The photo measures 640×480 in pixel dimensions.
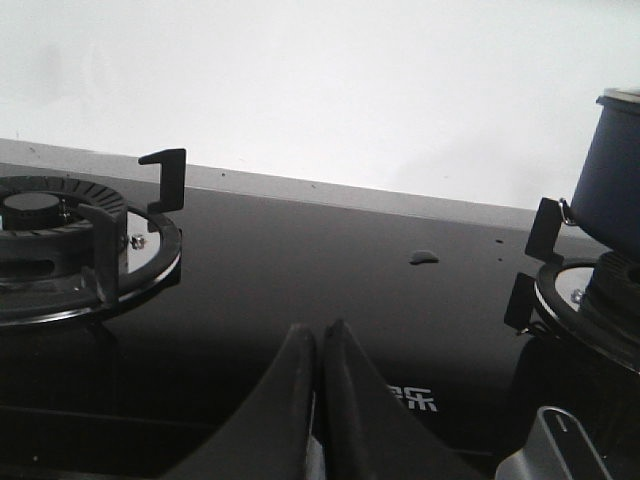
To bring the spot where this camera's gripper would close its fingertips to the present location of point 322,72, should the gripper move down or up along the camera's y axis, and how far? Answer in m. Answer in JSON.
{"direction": "up", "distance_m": 0.191}

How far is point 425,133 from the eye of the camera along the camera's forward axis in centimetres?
55.5

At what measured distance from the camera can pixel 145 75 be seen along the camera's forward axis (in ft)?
1.713

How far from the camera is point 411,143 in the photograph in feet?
1.833

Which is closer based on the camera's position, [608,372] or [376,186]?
[608,372]

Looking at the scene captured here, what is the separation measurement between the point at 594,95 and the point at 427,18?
0.676ft

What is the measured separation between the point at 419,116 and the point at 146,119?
29.9 cm

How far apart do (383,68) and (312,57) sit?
77 mm

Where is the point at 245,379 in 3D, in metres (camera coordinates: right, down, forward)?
(-0.037, 0.078, 0.242)

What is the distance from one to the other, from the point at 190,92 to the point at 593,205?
0.399 meters

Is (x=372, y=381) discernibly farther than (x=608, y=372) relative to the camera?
No

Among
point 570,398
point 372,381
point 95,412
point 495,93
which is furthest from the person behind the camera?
point 495,93

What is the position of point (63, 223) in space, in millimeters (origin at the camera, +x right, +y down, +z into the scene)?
(-165, 2, 319)

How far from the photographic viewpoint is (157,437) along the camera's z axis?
0.667 feet

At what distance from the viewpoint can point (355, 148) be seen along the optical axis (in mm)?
559

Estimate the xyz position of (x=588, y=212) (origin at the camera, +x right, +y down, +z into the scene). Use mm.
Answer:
(176, -5, 326)

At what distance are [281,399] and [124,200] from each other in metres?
0.291

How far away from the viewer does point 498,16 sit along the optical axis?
51.6 centimetres

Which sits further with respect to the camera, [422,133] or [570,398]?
[422,133]

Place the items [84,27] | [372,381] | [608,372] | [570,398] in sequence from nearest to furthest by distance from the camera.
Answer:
[372,381] < [570,398] < [608,372] < [84,27]

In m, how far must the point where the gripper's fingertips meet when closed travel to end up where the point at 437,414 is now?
0.147

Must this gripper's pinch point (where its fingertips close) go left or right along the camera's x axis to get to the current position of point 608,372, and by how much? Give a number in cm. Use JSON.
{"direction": "right", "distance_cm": 16.8}

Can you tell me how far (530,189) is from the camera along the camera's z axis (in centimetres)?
58.2

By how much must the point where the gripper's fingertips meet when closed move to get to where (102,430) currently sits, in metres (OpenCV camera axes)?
(-0.088, 0.053, 0.087)

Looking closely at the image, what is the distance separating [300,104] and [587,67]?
0.312 m

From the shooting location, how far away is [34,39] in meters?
0.506

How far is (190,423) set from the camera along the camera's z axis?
212mm
